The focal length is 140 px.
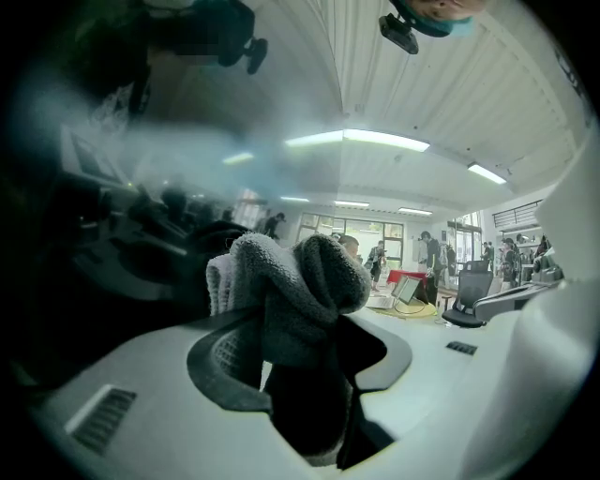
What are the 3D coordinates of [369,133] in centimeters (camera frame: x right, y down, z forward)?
(86.5, -128.3, 137.5)

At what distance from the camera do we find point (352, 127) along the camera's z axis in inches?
53.71

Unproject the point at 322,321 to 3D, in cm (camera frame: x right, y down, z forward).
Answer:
(1.6, 5.5, 8.6)

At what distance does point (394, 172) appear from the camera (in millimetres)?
2700

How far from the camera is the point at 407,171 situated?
8.353ft

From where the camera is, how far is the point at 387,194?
3.565 m

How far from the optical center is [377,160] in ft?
8.061

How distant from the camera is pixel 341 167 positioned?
288.9 centimetres

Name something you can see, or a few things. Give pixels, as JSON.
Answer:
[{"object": "bunched cloth", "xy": [286, 295]}, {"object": "screen", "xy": [86, 157]}]

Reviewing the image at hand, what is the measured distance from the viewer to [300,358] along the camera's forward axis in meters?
0.087

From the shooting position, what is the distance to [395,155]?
2181 mm

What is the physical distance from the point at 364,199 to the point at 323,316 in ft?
14.465
